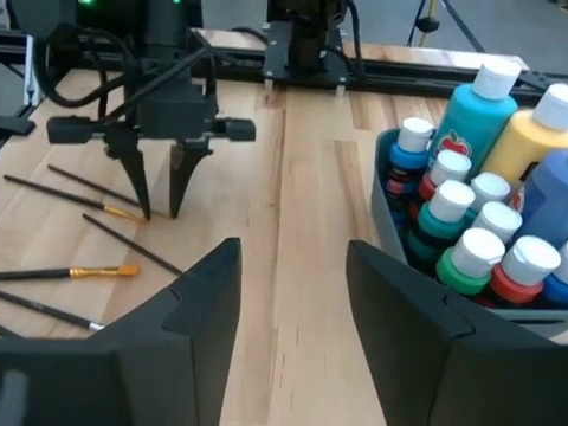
With the gripper as reference, the thin dark-handled paintbrush @ (47, 189) sits to the left.
The in-plane displacement between the gripper axis and the tall blue bottle @ (482, 107) amounts to 0.160 meters to the right and 0.030 meters up.
Projected onto the approach axis, the distance from the fingertips to the tall blue bottle @ (482, 107) comes to 0.214 meters.
The along-axis distance from the fingertips to the thin dark-handled paintbrush @ (47, 189) works out to 0.289 meters.
